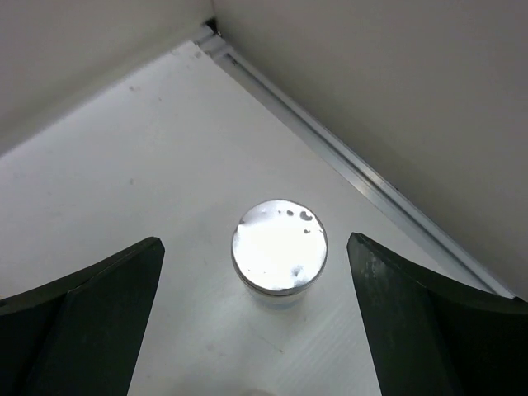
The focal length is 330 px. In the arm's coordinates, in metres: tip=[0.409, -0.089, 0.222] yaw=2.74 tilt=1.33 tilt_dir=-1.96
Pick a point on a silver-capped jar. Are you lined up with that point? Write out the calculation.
Silver-capped jar: pixel (279, 247)
Where the gripper would land if it went straight down: (262, 266)
Error right in the image ≈ 0.011 m
Error up in the image ≈ 0.011 m
Image right, in the arm's axes = (cos(yaw), sin(yaw)) = (cos(2.74), sin(2.74)) = (-0.920, 0.391)
Image up, in the arm's axes = (-sin(yaw), cos(yaw)) = (-0.391, -0.920)
Move = error right × image right + error up × image up = 0.011 × (-0.920, 0.391) + 0.011 × (-0.391, -0.920) = (-0.014, -0.006) m
Goal = tip + move = (0.409, -0.089) + (-0.014, -0.006) = (0.395, -0.095) m
Length of the move = √((-0.014)² + (-0.006)²) = 0.015 m
Lined up (within 0.02 m)? 0.015 < 0.02, so yes
